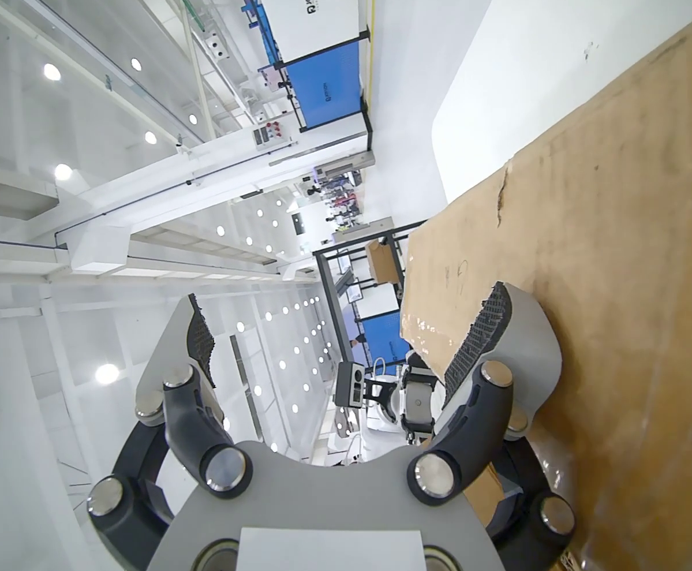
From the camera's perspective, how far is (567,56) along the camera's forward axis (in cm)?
21.2

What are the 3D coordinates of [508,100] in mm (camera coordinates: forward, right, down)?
(307, 191, -218)

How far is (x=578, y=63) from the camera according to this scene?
204mm

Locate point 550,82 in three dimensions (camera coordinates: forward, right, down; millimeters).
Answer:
(240, 193, -192)

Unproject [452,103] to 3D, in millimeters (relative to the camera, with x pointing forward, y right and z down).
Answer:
(443, 176, -305)

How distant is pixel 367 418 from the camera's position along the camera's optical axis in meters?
0.536

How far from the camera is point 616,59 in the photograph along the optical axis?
17.3 cm

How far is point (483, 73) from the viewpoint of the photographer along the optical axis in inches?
13.13

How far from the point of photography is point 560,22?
8.00 inches

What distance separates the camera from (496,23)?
0.909 ft

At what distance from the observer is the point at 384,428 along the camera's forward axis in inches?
21.30

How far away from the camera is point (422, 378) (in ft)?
1.318
